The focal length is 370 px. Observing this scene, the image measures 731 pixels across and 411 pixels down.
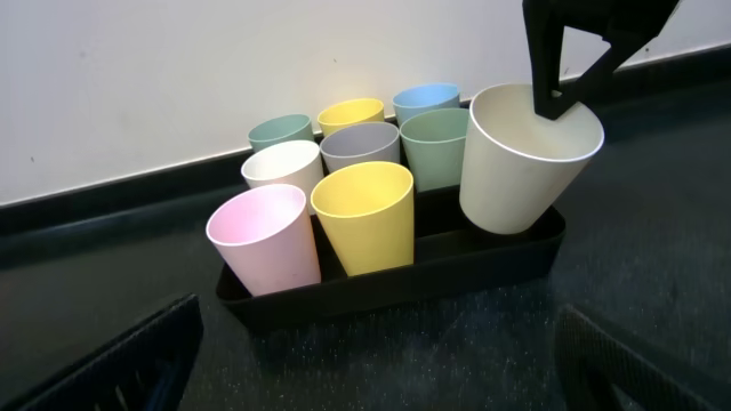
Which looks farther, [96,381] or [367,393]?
[367,393]

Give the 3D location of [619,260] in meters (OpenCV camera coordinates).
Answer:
(0.200, 0.041, 0.280)

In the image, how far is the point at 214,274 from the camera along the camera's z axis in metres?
0.373

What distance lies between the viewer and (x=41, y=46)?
1.458ft

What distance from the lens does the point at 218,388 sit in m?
0.259

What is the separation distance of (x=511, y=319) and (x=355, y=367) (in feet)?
0.369

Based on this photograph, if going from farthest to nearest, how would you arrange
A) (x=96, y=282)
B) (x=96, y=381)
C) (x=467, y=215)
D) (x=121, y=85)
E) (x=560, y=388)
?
(x=121, y=85), (x=96, y=282), (x=467, y=215), (x=560, y=388), (x=96, y=381)

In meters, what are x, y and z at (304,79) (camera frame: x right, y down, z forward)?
(-0.070, -0.167, 0.485)

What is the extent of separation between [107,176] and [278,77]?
29.6cm

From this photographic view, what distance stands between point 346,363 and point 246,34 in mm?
399

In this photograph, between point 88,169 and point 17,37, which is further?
point 88,169

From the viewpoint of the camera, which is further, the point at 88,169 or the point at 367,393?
the point at 88,169

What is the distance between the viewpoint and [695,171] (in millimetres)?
351

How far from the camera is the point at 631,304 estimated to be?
0.809 ft

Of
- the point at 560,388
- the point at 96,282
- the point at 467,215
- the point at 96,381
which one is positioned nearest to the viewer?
the point at 96,381

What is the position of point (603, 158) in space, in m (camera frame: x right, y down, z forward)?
(0.271, -0.053, 0.404)

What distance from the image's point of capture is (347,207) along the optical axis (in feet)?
0.999

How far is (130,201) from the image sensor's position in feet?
1.742

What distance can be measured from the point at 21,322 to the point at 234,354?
0.263m

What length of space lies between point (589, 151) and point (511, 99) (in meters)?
0.055

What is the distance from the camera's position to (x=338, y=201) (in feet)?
0.980

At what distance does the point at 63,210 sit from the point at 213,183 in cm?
22.5

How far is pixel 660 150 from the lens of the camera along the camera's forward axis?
1.289 ft
